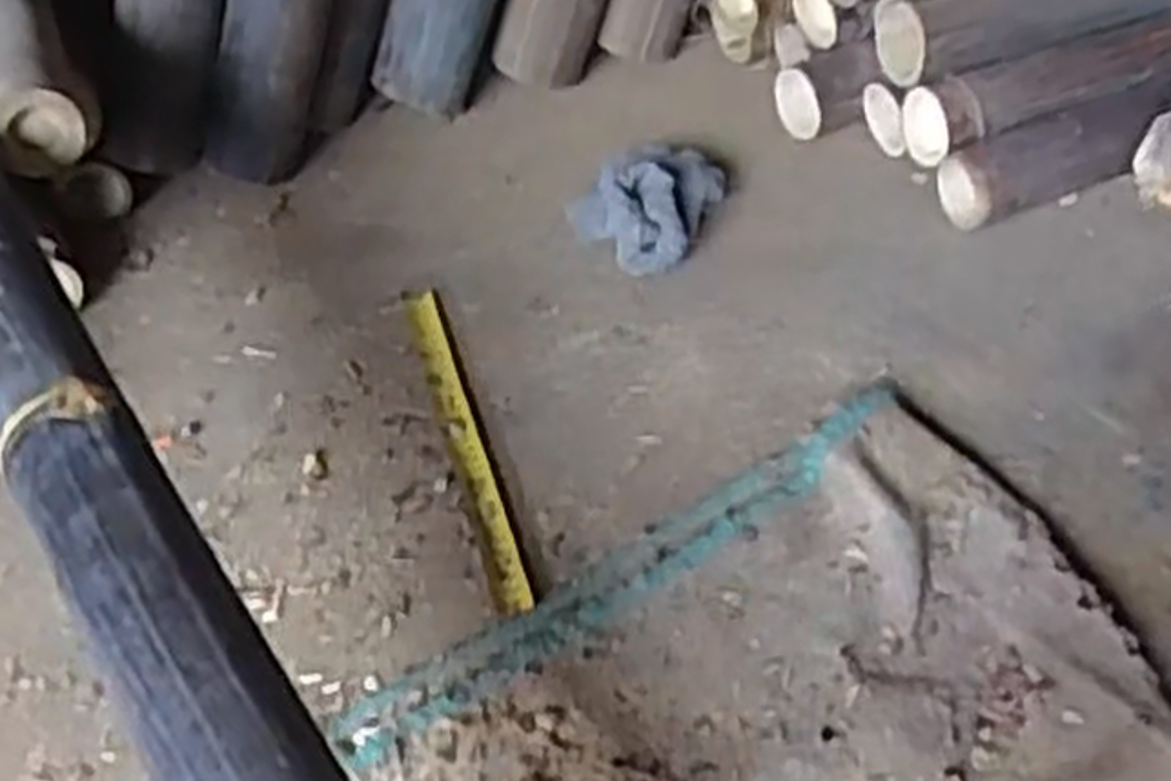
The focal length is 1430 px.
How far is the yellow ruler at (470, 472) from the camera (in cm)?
87.6
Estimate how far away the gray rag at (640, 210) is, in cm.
100.2
